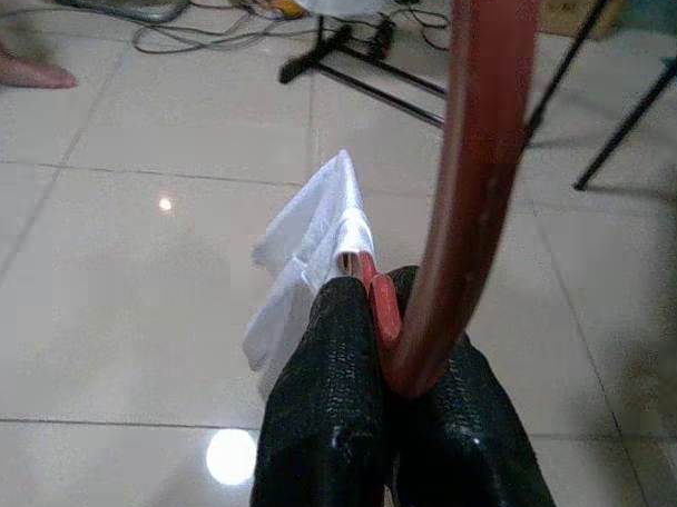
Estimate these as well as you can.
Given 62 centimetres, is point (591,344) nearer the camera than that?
no
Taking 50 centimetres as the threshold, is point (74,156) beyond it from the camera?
yes
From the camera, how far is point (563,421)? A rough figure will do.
Point (563,421) has a depth from the camera of 83 centimetres.
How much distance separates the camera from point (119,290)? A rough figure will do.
Point (119,290) is at a depth of 85 centimetres.
